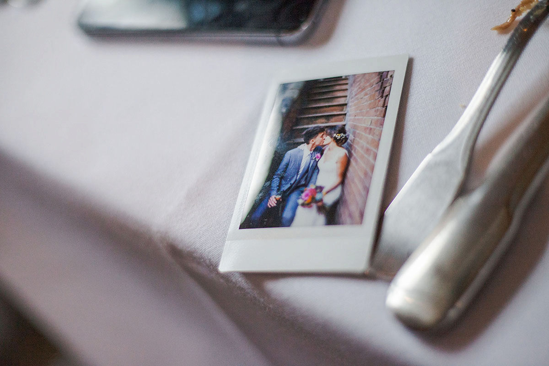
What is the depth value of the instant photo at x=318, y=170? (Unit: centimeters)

Approx. 21 centimeters.

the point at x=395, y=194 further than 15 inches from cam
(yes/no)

No.

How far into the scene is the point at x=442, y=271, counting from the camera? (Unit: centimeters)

Approx. 17 centimeters.

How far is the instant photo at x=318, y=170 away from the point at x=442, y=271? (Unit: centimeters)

Approx. 6 centimeters.

